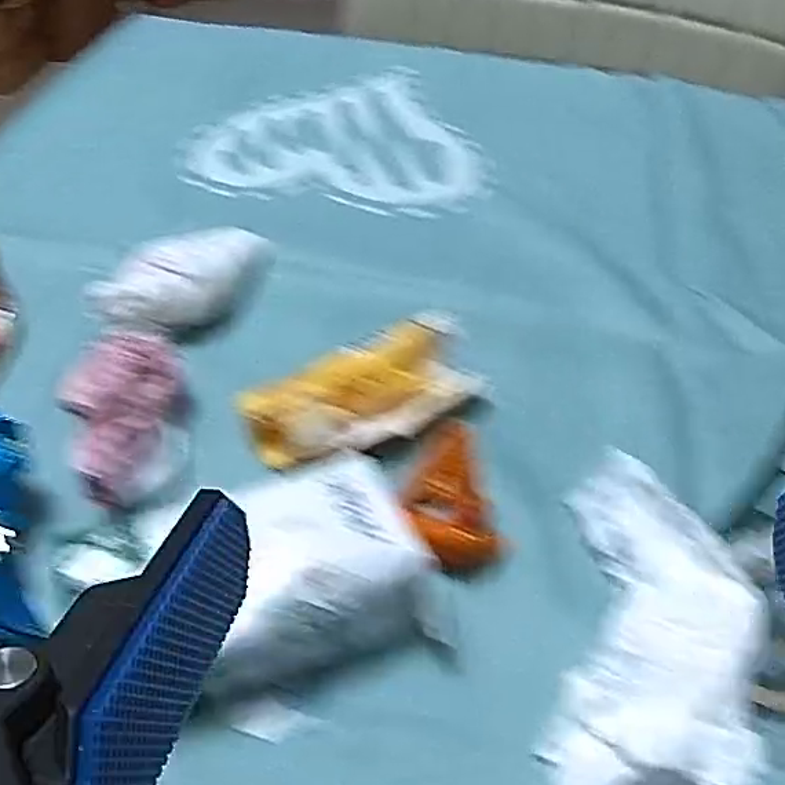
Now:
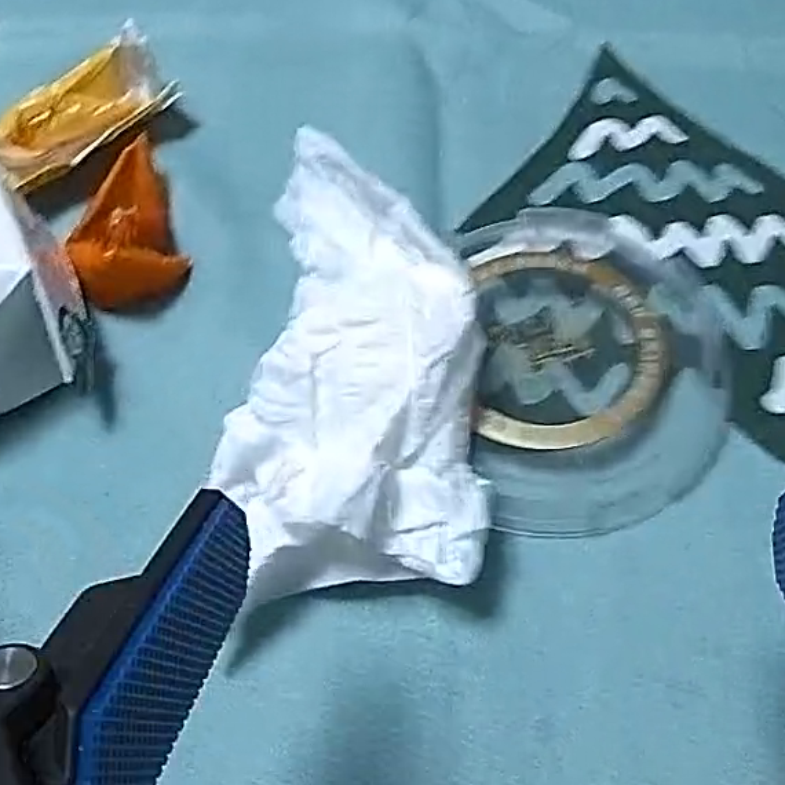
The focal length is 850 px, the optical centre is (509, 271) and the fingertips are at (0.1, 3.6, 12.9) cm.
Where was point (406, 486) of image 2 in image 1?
[711, 738]
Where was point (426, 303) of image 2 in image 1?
[724, 609]
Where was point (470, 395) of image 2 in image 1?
[749, 676]
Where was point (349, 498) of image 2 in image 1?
[676, 745]
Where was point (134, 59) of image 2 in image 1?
[447, 345]
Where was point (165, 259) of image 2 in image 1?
[497, 540]
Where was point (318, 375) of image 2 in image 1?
[651, 657]
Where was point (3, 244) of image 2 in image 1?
[392, 528]
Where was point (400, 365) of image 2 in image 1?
[710, 655]
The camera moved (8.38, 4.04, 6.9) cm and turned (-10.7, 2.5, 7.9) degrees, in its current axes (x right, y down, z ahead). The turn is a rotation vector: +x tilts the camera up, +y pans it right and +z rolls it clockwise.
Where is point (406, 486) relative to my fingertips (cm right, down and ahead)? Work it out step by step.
Same point in image 1: (711, 738)
Lens distortion: too large to triangulate
Estimated depth ≈ 16.1 cm
Right of the camera = (x - centre x) × depth / focal length = (406 - 509) × 16.1 / 850 = -2.0 cm
Down from the camera = (y - centre y) × depth / focal length = (486 - 271) × 16.1 / 850 = 4.1 cm
Offset = (right, down, depth) - fingertips = (-2.0, 4.1, 16.1) - (0.1, 3.6, 12.9) = (-2.1, 0.5, 3.2) cm
Would the fingertips close on that exact spot? no
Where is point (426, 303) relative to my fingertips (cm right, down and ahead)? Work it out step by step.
Same point in image 1: (724, 609)
Lens distortion: too large to triangulate
Estimated depth ≈ 18.0 cm
Right of the camera = (x - centre x) × depth / focal length = (426 - 509) × 18.0 / 850 = -1.8 cm
Down from the camera = (y - centre y) × depth / focal length = (303 - 271) × 18.0 / 850 = 0.7 cm
Offset = (right, down, depth) - fingertips = (-1.8, 0.7, 18.0) - (0.1, 3.6, 12.9) = (-1.9, -2.9, 5.1) cm
Would the fingertips close on that exact spot? no
